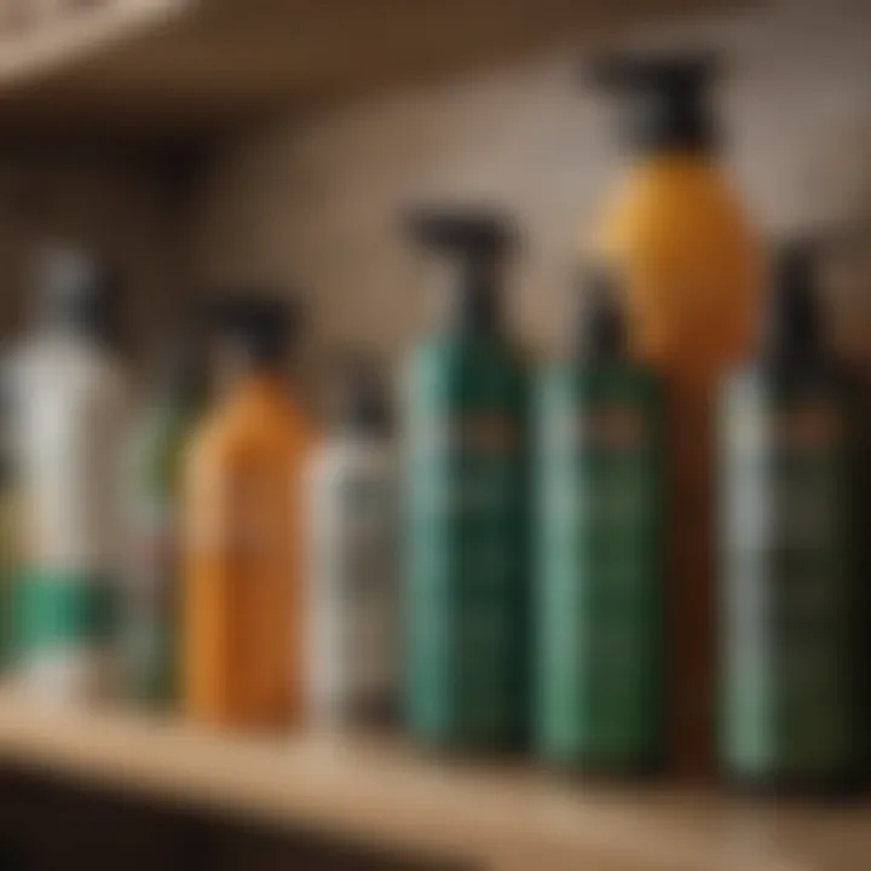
(1) How wide does the white bottle seen at column 68, row 485 measure? Use m. Reply in plain English.
Solution: The white bottle seen at column 68, row 485 is roughly 0.05 m across.
(2) Compared to 0.033 m, is the teal bottle seen at column 792, row 554 wider?
Solution: yes
(3) How long is the pump dispenser seen at column 680, row 326 from one end to the other? Use m. Reply in plain English.
Solution: A ruler laid along the pump dispenser seen at column 680, row 326 would read about 0.29 m.
(4) open gripper how much for the black nozzle seen at column 663, row 99? Use m. Reply in plain English.
Solution: The black nozzle seen at column 663, row 99 is roughly 0.05 m across.
(5) Which of the white bottle seen at column 68, row 485 and the teal bottle seen at column 792, row 554 is the camera farther from? Reply in plain English.
Solution: Between the teal bottle seen at column 792, row 554 and the white bottle seen at column 68, row 485, the one that lies farther from the camera is the white bottle.
(6) camera to the pump dispenser seen at column 680, row 326 distance pls
Use m. Reply in plain English.
Solution: The z-distance from the camera to the pump dispenser seen at column 680, row 326 is 1.30 m.
